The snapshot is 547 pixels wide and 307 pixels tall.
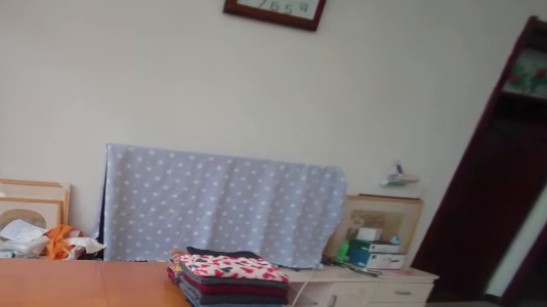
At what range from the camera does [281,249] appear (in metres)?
1.928

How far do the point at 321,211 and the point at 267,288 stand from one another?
1452 mm

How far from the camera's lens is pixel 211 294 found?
0.600 m

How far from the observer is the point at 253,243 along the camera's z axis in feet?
5.984

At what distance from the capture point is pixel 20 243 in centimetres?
115.7

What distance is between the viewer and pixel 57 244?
1.203 m

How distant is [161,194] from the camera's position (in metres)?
1.489

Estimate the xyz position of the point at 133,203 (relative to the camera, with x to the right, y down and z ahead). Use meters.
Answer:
(-0.599, 0.262, 1.417)

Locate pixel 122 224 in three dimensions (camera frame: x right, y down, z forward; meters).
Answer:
(-0.651, 0.392, 1.377)

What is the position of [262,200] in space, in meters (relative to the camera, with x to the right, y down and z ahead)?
(-0.039, 0.317, 1.840)

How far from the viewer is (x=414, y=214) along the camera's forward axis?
2917 millimetres

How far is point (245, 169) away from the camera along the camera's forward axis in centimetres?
176.3

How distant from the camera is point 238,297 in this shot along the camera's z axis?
24.57 inches
